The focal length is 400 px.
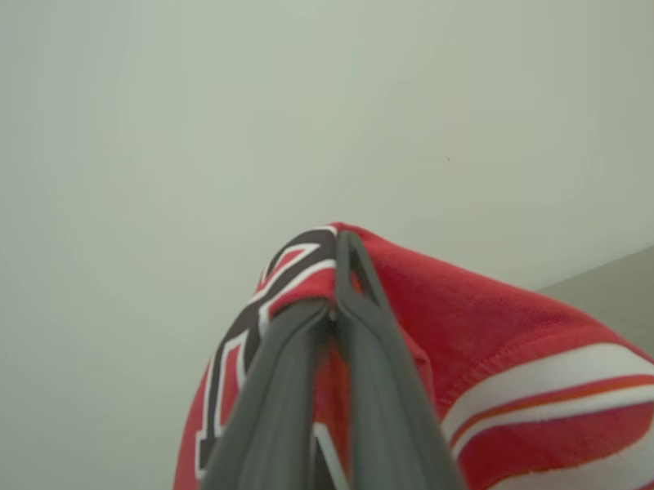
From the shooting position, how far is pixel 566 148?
2.299 ft

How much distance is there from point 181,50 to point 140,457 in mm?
632

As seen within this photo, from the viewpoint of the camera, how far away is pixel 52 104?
0.510m

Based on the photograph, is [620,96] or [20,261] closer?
[20,261]

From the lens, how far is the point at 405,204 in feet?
2.140

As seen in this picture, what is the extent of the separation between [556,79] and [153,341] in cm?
77.7

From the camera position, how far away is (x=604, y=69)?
0.687 metres

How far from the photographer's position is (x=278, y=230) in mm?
613

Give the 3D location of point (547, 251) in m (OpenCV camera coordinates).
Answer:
(0.396, 0.010, 0.737)

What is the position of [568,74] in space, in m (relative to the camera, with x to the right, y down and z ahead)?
(0.406, -0.286, 0.673)

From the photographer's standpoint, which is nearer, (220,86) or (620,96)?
(220,86)

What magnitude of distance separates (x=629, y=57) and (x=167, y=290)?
2.854 feet

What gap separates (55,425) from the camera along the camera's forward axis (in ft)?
1.982

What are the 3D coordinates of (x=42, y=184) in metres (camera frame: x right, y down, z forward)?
(-0.389, -0.082, 0.528)

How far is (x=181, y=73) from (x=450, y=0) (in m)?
0.415

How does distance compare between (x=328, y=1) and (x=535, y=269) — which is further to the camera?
(x=535, y=269)

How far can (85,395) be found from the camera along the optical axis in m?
0.605

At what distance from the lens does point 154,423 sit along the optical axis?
0.641 m

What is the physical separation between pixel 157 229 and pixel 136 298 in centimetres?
11.1

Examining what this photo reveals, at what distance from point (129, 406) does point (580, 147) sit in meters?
0.868

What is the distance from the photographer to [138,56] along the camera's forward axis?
0.520 meters
